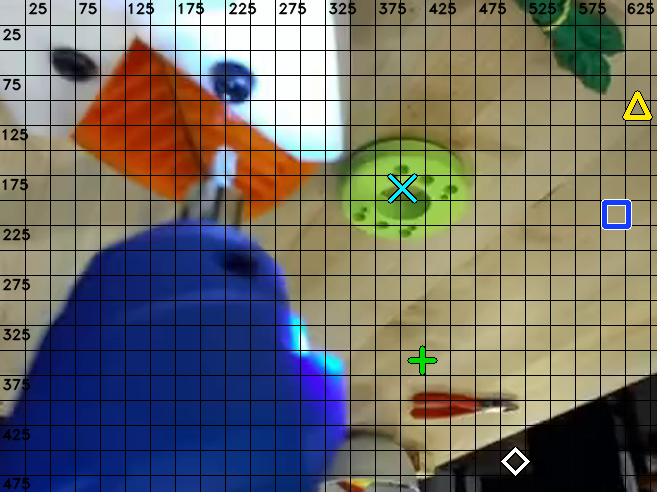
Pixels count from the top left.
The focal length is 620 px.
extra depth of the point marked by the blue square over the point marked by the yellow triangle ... 8.7 cm
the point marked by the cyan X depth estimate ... 43.5 cm
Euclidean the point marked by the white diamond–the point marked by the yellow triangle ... 234.9 cm
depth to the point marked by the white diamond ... 243.8 cm
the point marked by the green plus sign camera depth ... 67.7 cm
